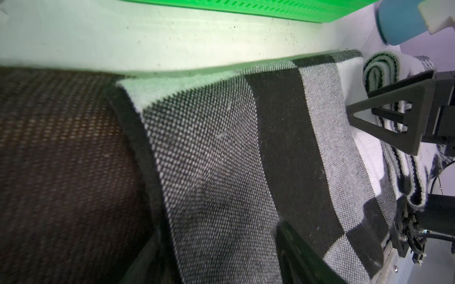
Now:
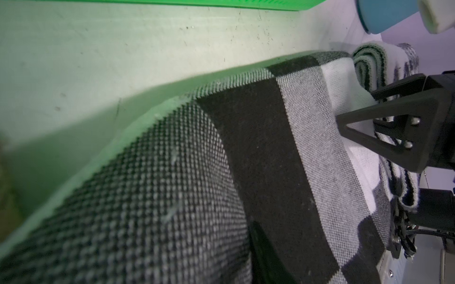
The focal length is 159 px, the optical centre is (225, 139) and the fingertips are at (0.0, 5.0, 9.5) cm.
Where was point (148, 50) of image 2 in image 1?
[208, 41]
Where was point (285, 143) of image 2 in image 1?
[303, 121]
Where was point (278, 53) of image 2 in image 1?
[301, 52]
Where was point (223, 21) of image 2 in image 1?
[259, 25]
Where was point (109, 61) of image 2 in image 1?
[184, 46]
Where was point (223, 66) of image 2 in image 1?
[258, 58]
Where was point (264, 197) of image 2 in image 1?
[285, 159]
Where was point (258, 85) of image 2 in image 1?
[285, 72]
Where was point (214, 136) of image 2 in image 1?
[251, 102]
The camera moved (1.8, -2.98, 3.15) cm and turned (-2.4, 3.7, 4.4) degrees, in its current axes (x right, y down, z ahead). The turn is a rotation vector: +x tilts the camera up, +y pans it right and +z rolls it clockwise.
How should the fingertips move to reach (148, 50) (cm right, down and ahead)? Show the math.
Match in image 1: (208, 41)
Lens distortion: small
Corrected for the turn = (208, 41) rotated by (2.4, -3.7, -4.4) degrees = (189, 33)
Shift in x = 189 − 148 = 41 px
Pixels from centre = 189 − 225 = -36 px
Depth = (focal length × move right − pixels from centre × move ahead) ÷ shift = (159 × 1.8 − (-36) × 3.15) ÷ 41 = (286.2 − (-113.4)) ÷ 41 = 399.6 ÷ 41 = 9.7 cm
Right of the camera ≈ -4.7 cm
Down from the camera ≈ -5.1 cm
From the fingertips = (right, down, depth) − fingertips = (-4.7, -5.1, 9.7) − (0.0, 5.0, 9.5) = (-4.7, -10.1, 0.2) cm
Would the fingertips close on that exact spot? no
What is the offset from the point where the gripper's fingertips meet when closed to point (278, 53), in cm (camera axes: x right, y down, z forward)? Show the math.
Match in image 1: (301, 52)
Lens distortion: small, but non-square pixels can throw off triangulation
Depth ≈ 16.4 cm
Right of the camera ≈ 5.5 cm
Down from the camera ≈ -8.3 cm
From the fingertips = (right, down, depth) − fingertips = (5.5, -8.3, 16.4) − (0.0, 5.0, 9.5) = (5.5, -13.3, 6.9) cm
Would the fingertips close on that exact spot? no
